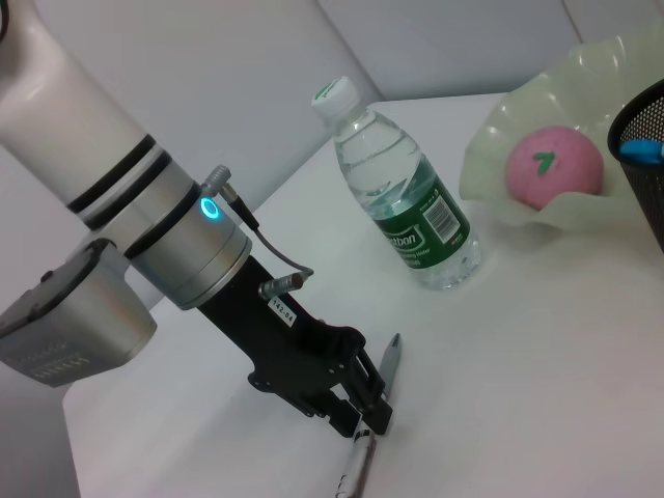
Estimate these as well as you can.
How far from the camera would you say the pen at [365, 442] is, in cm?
41.4 cm
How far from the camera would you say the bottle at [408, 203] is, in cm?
44.7 cm
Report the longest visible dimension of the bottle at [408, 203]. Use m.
0.181 m
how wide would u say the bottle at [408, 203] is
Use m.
0.058 m
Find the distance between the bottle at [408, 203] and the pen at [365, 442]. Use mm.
166 mm
